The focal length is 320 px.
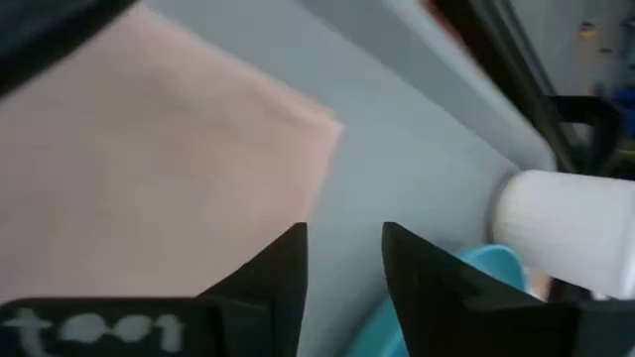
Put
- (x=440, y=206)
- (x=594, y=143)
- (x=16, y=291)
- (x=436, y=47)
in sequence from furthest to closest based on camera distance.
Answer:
(x=594, y=143), (x=440, y=206), (x=436, y=47), (x=16, y=291)

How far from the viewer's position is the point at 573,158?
1.135ft

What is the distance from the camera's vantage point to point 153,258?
123 millimetres

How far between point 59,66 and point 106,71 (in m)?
0.01

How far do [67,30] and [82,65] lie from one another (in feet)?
0.03

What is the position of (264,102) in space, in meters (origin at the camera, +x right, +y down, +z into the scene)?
(-0.024, -0.034, 0.140)

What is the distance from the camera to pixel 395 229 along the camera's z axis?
0.10 m

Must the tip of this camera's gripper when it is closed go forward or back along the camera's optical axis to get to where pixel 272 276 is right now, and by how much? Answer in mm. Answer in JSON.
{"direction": "back", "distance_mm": 42}

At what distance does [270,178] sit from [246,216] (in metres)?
0.02

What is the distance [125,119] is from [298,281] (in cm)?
8.3

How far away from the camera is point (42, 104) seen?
0.317 feet

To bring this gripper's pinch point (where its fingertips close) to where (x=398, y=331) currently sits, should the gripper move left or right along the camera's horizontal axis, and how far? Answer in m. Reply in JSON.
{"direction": "right", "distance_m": 0.027}

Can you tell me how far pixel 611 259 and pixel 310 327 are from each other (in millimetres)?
199

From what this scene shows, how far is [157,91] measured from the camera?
0.376 feet

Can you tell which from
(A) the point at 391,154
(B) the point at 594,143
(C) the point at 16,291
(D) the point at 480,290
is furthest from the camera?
(B) the point at 594,143

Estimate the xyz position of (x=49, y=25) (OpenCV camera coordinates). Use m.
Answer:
(-0.078, -0.045, 0.091)

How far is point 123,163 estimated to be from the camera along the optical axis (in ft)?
0.37

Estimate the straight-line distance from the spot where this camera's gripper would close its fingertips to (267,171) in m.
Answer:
0.06

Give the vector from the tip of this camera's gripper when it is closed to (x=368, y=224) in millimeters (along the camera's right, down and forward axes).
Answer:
(19, 7, 83)

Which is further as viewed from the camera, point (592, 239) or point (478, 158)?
point (478, 158)

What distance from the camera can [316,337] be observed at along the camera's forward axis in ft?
0.58

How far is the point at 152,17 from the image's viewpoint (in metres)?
0.11

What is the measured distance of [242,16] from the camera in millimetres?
129

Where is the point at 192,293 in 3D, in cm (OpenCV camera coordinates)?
(-5.4, 4.7, 13.5)

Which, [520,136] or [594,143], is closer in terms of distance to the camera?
[520,136]

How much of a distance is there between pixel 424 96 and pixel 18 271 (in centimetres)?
20.3

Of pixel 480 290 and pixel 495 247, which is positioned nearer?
pixel 480 290
